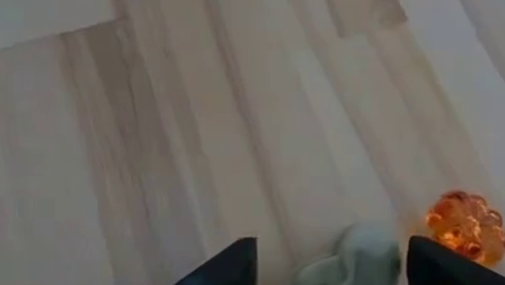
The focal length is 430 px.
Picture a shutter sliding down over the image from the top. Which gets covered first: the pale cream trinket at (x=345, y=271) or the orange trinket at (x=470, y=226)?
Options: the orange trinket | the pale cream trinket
the orange trinket
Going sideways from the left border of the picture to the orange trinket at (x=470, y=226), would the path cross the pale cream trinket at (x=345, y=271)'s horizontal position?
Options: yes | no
yes
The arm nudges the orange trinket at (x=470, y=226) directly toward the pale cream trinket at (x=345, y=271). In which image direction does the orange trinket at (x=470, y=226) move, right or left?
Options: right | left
left
